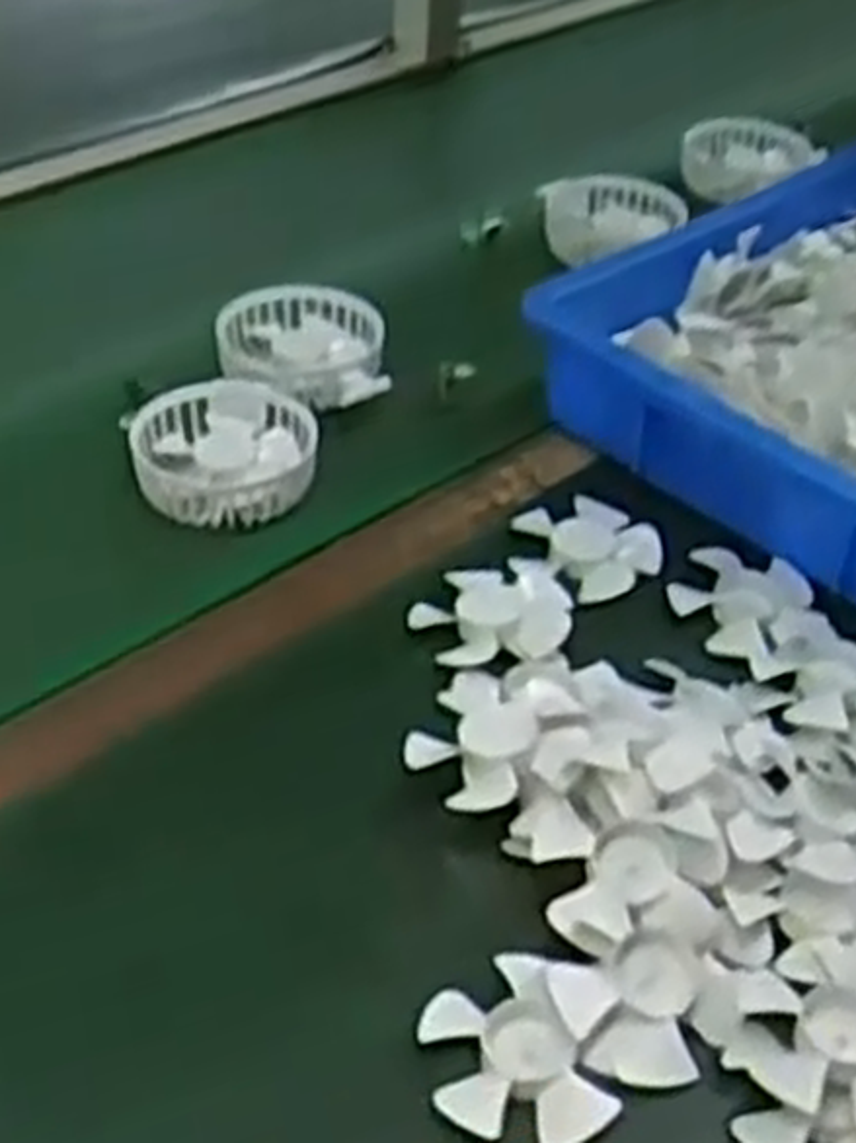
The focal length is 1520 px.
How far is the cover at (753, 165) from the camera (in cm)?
112.9
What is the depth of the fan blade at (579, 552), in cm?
73.2
